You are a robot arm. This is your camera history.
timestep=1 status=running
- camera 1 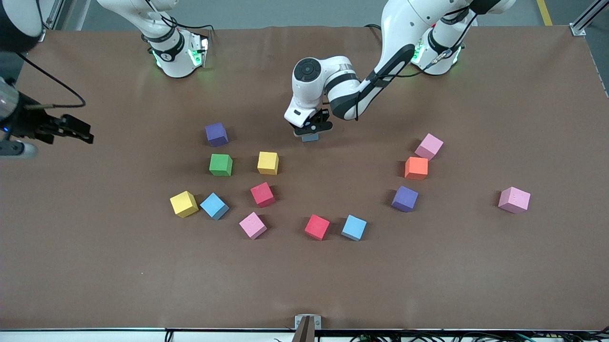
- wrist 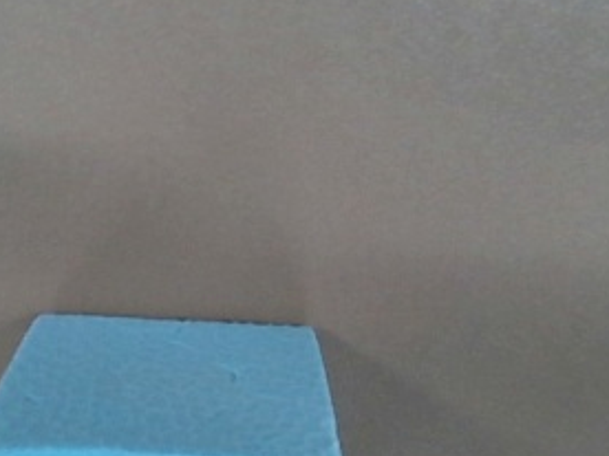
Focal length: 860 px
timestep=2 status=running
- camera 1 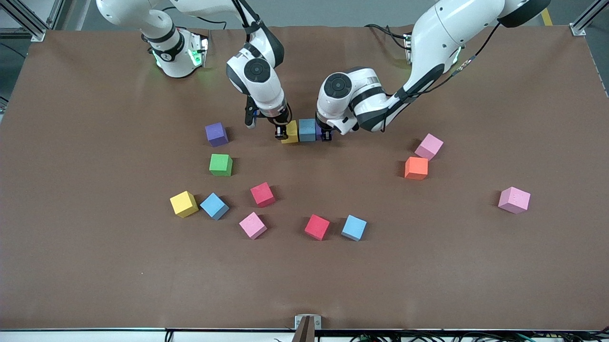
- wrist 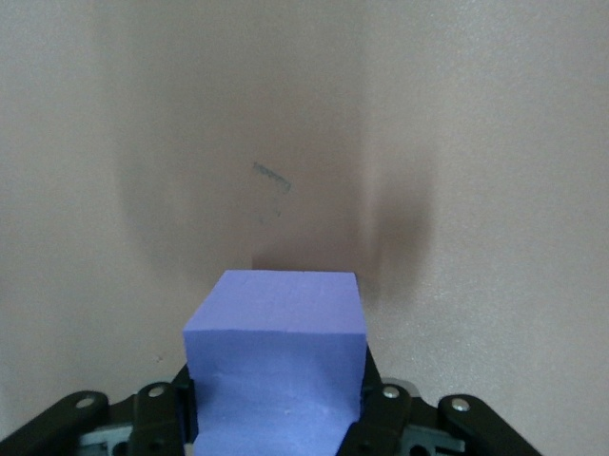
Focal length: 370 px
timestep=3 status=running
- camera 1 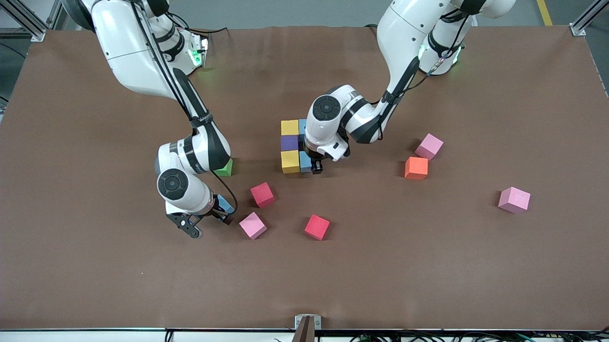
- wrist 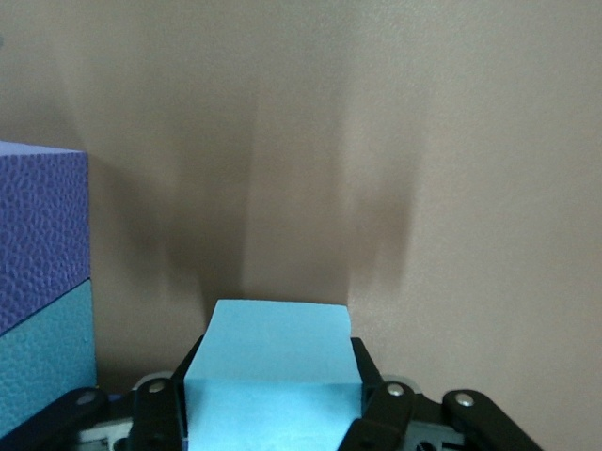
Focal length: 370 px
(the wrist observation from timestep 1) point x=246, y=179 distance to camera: 180 millimeters.
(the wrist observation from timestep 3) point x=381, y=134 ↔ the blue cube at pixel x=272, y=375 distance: 104 millimeters.
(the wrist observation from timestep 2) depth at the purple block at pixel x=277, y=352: 115 millimeters.
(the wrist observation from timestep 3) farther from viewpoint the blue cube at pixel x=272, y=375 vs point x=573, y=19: Point x=573, y=19.
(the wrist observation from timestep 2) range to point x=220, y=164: 172 millimeters.
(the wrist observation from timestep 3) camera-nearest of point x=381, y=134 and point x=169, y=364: Point x=381, y=134.
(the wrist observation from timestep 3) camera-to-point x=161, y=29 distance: 145 millimeters.
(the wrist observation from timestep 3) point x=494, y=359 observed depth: 179 millimeters.
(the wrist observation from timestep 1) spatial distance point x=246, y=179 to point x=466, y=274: 51 millimeters.
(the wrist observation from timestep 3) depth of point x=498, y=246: 164 millimeters.
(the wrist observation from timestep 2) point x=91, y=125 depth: 179 millimeters.
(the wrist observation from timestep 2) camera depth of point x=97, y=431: 102 millimeters.
